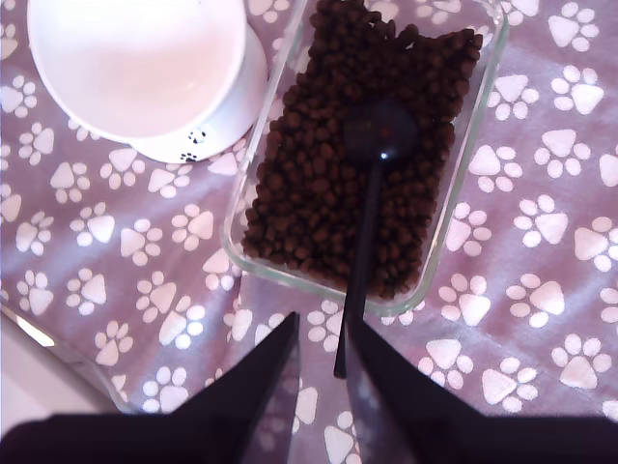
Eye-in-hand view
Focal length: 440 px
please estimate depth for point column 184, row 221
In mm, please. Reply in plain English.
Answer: The range from the camera to point column 184, row 221 is 311 mm.
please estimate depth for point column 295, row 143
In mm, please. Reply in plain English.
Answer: The range from the camera to point column 295, row 143 is 256 mm.
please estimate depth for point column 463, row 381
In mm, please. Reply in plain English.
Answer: The range from the camera to point column 463, row 381 is 272 mm.
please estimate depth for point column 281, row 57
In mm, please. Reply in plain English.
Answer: The range from the camera to point column 281, row 57 is 252 mm.
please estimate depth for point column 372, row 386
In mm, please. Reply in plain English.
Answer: The range from the camera to point column 372, row 386 is 92 mm.
